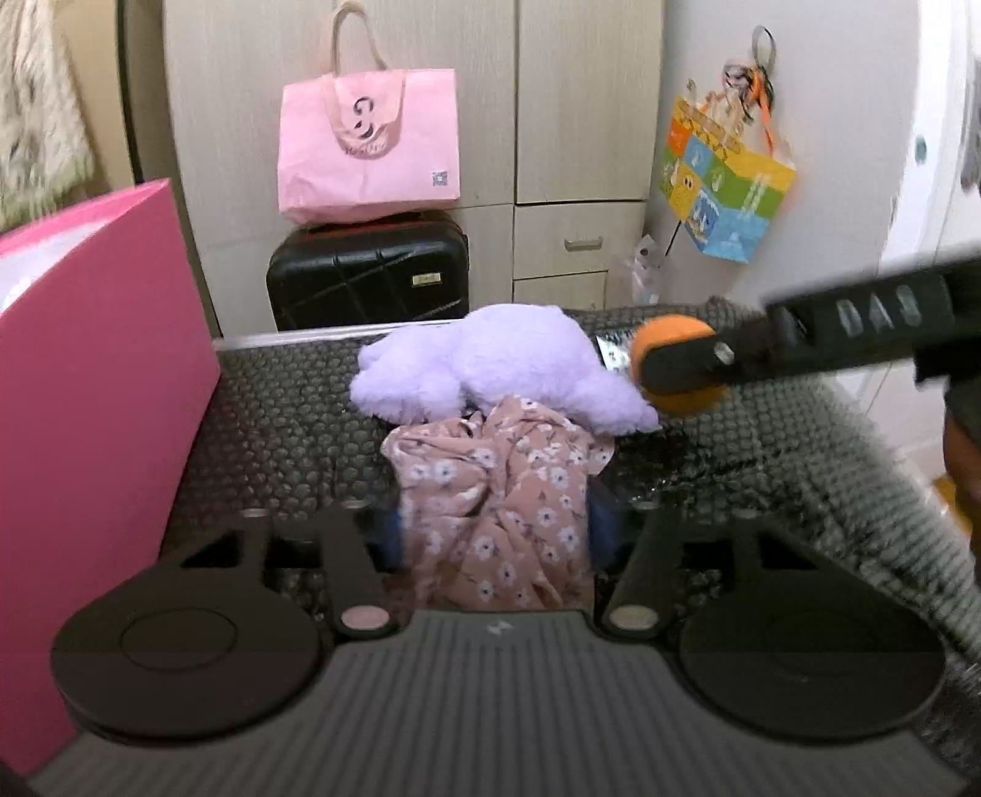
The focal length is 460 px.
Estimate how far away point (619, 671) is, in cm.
4.9
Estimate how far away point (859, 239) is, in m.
0.460
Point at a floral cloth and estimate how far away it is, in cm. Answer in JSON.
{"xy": [492, 507], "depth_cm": 11.7}
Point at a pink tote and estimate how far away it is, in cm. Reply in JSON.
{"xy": [369, 144], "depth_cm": 67.8}
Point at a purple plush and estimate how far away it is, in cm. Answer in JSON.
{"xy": [420, 374], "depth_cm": 17.0}
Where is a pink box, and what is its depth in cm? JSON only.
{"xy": [107, 355], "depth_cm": 11.6}
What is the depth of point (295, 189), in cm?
66.8
